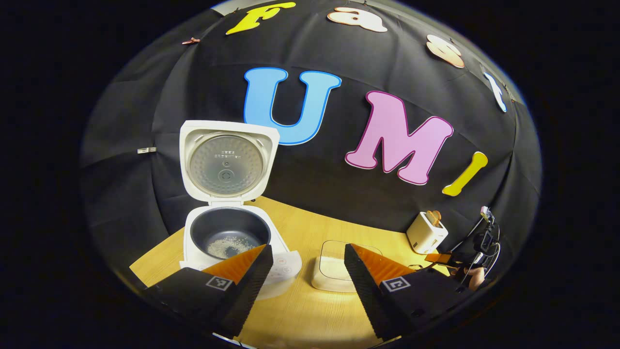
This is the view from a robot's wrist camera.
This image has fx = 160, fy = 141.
How do the toaster seen at (426,232) and the rice cooker seen at (228,228) compare, which is closer to the camera?
The rice cooker.
Checking: how far is pixel (364,196) from my camera right now, in inches?
23.6 inches.
Judging by depth only, is pixel (284,224) nearer to the viewer than pixel (287,122)?
No.
What's the depth of pixel (256,220) in this frame, in inches?
15.6 inches.
From where this photo was taken, how far away is pixel (182,130), in inches?
9.0 inches.
Please give distance of the rice cooker seen at (228,228) from the toaster seen at (426,232). I need it in inches.
30.7 inches.
